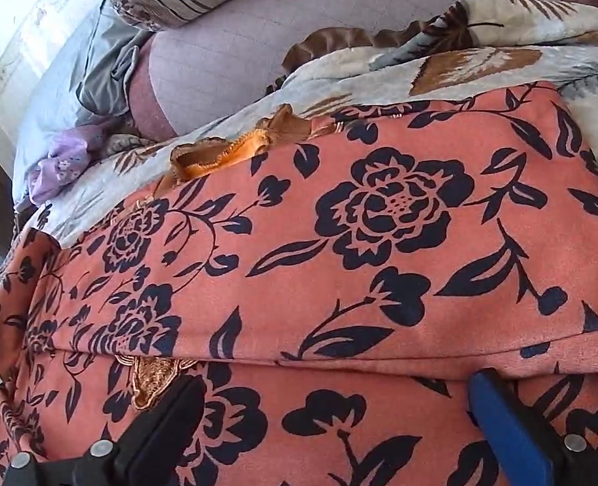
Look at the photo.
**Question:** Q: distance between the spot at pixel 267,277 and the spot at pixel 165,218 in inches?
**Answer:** 5

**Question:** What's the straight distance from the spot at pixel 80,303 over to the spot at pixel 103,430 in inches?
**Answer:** 5

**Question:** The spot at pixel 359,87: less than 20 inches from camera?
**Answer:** yes

